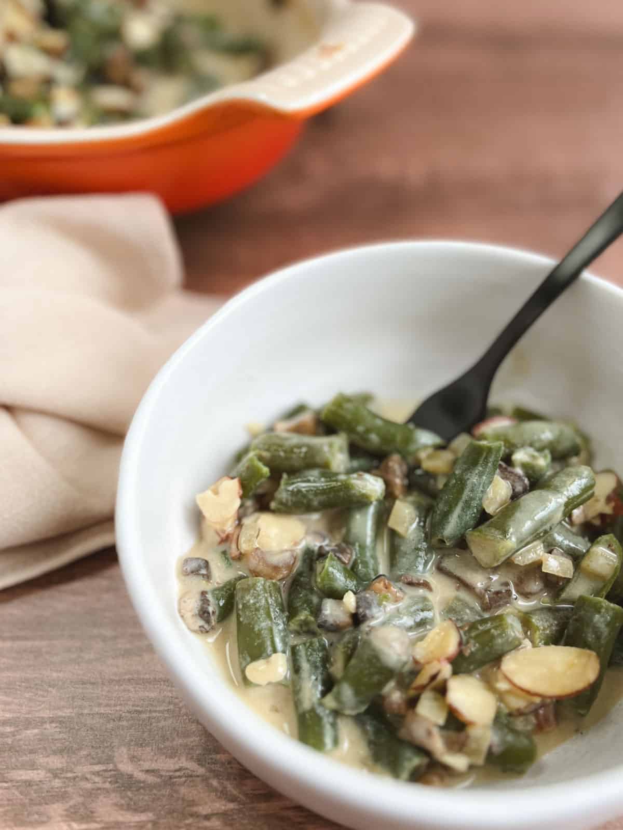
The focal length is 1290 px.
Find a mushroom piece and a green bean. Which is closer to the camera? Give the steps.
Mushroom piece: pixel (434, 741), depth ≈ 24.5 cm
Green bean: pixel (530, 515), depth ≈ 27.6 cm
Compare the depths: 24.5 < 27.6
Answer: mushroom piece
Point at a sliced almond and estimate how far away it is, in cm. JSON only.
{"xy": [552, 670], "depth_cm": 25.5}
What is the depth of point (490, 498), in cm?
28.4
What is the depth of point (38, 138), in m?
0.337
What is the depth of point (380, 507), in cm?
29.7
